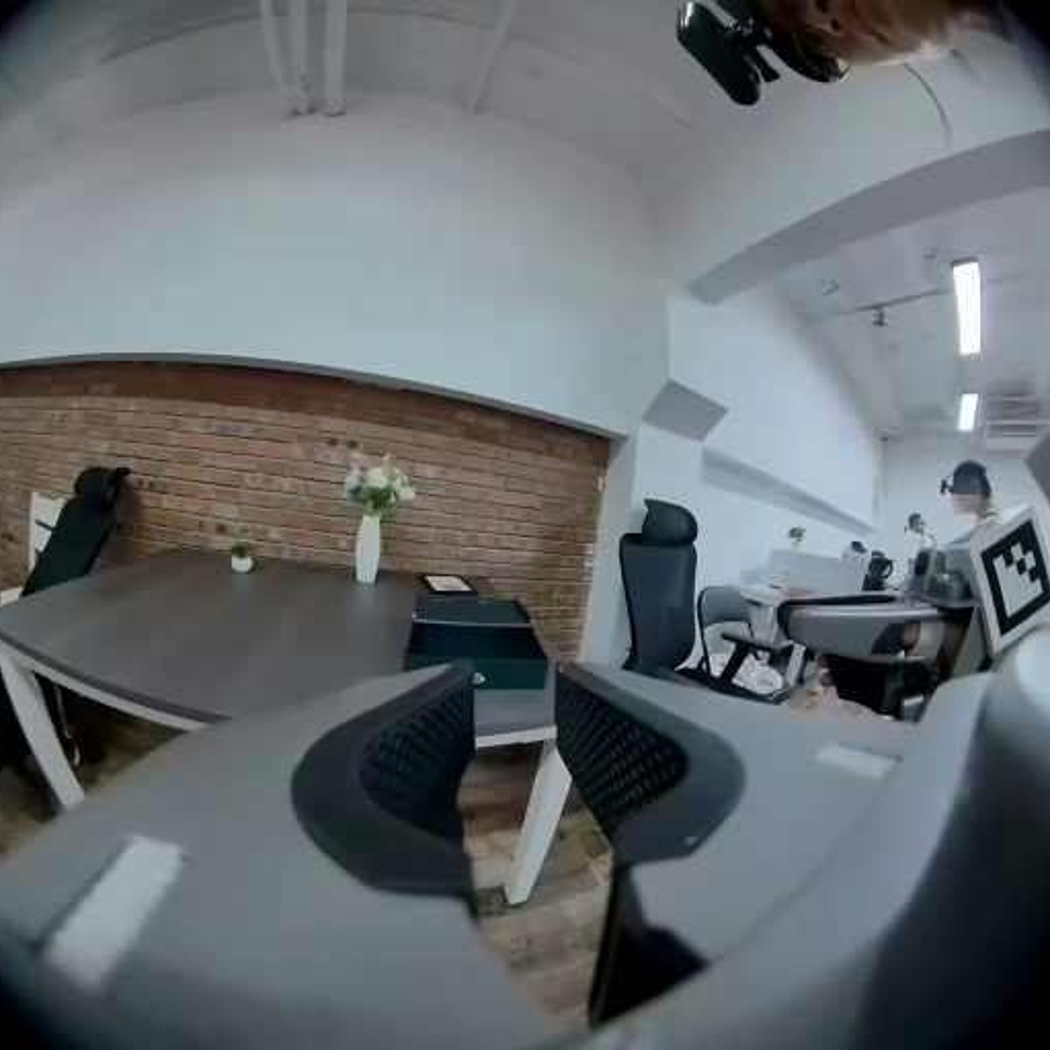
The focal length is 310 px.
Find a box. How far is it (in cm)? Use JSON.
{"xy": [485, 632], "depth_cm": 58.4}
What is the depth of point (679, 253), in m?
1.082
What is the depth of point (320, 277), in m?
0.789
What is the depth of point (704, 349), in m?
1.097
